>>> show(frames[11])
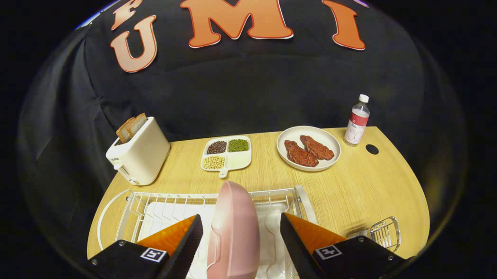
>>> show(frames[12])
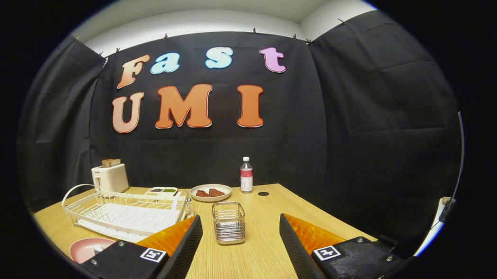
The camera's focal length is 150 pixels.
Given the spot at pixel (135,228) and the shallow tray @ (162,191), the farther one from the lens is the shallow tray @ (162,191).
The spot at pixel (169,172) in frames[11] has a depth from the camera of 17 inches.
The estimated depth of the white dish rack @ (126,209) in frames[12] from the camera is 14 inches.
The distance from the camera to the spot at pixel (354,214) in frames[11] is 10 inches.
